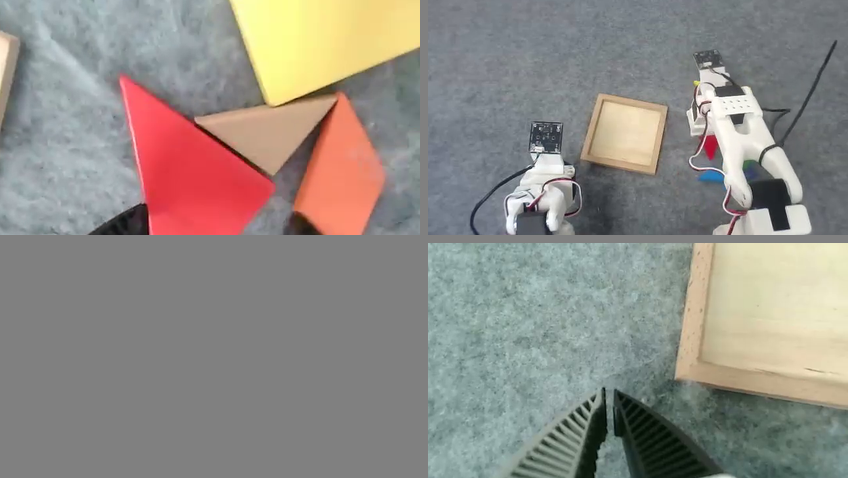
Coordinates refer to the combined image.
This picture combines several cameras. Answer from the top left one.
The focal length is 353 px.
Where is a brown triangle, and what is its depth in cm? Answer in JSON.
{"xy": [267, 133], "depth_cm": 12.5}
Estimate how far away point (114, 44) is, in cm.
12.2
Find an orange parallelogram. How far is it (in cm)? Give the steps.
Pixel: (341, 178)
Edge pixels: (307, 165), (380, 191)
Apparent size = sqrt((380 - 307)**2 + (191 - 165)**2) = 77 px
Real size ~ 2.8 cm
Distance = focal length * real size / apparent size = 353 * 2.8 / 77 = 12.8 cm
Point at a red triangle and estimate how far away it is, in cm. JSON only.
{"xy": [191, 189], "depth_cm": 12.9}
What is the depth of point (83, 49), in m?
0.122
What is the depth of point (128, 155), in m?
0.134
